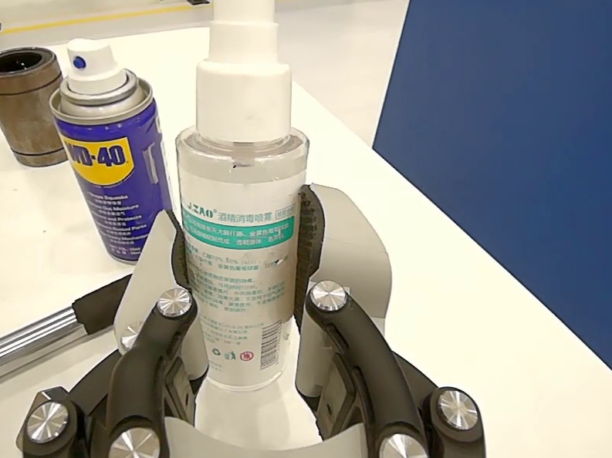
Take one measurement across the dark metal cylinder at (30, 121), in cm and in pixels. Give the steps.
True span: about 8.4 cm
Endpoints: (11, 49), (43, 166)
Apparent span = sqrt((43 - 11)^2 + (166 - 49)^2) = 121 px
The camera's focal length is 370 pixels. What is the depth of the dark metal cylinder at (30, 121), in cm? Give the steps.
Distance = focal length * true span / apparent span = 370 * 8.4 / 121 = 25.7 cm
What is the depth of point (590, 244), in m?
0.454
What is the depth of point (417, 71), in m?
0.612
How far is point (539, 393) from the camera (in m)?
0.170
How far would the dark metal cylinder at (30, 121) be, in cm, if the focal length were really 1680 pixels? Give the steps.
Distance = focal length * true span / apparent span = 1680 * 8.4 / 121 = 116.6 cm
